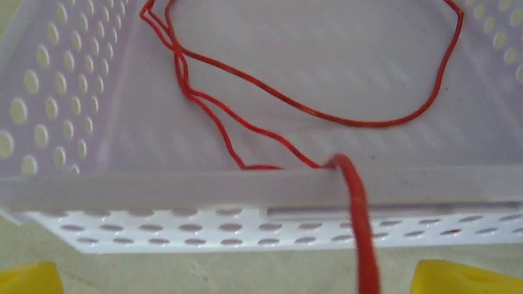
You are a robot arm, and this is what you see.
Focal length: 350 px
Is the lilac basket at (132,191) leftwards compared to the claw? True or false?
true
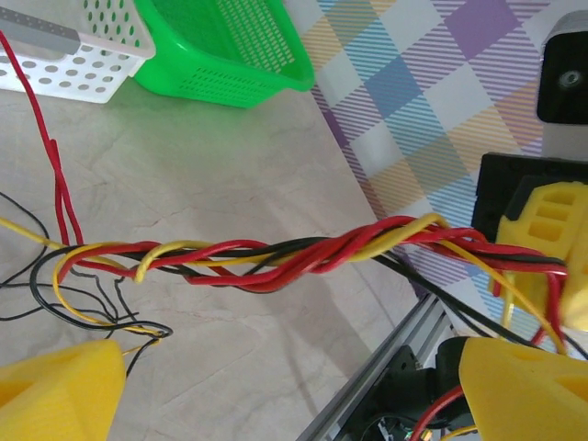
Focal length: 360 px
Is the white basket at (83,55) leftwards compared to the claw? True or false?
true
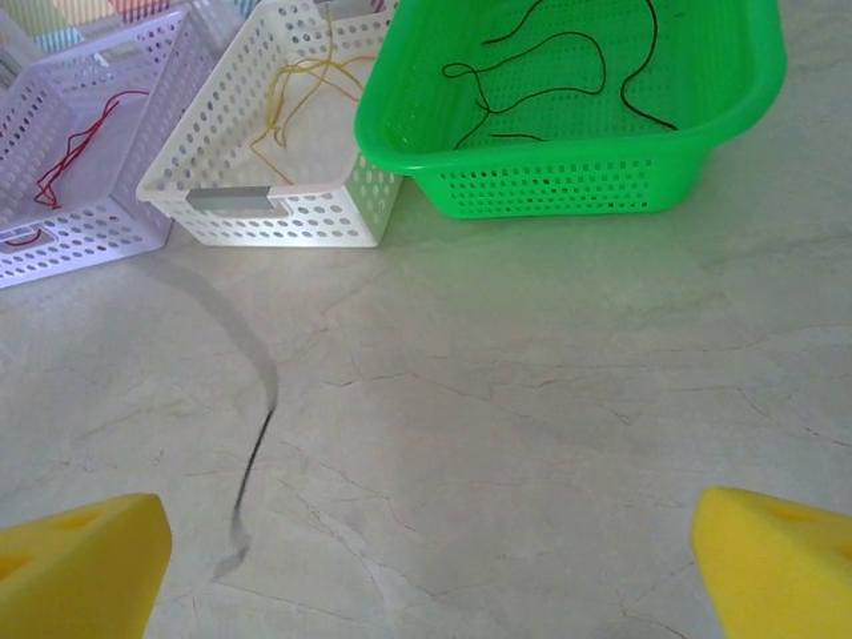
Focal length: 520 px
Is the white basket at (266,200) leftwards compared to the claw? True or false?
true
